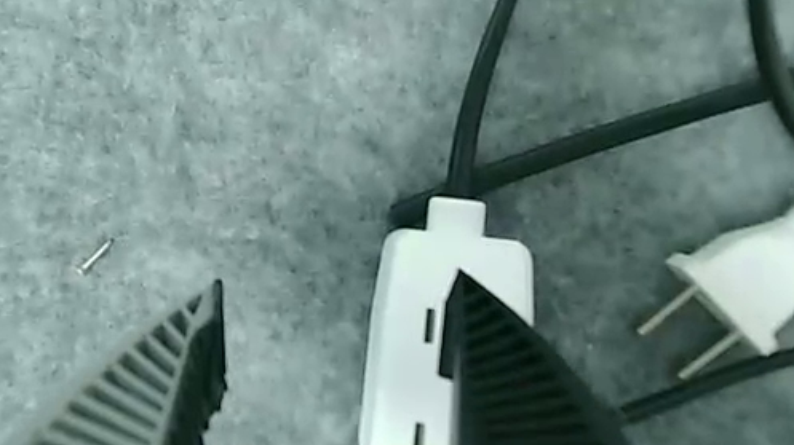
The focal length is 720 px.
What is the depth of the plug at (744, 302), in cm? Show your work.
Physical size ≈ 2.5 cm
Opposite edges: (717, 237), (767, 355)
Size in the image = √((767 - 717)² + (355 - 237)²) = 128 px
Depth = focal length × physical size / size in the image = 720 × 2.5 / 128 = 14.1 cm
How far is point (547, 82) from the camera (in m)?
0.16
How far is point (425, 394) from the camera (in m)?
0.14
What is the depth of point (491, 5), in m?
0.16
